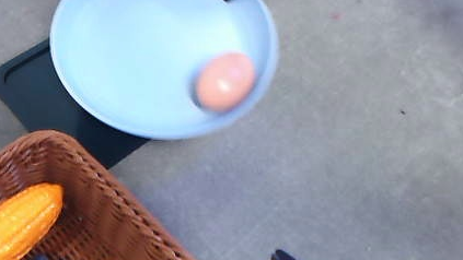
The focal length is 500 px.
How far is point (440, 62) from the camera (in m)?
0.53
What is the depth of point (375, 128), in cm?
49.2
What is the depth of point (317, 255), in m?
0.43
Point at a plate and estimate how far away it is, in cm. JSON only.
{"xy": [137, 26], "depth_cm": 52.9}
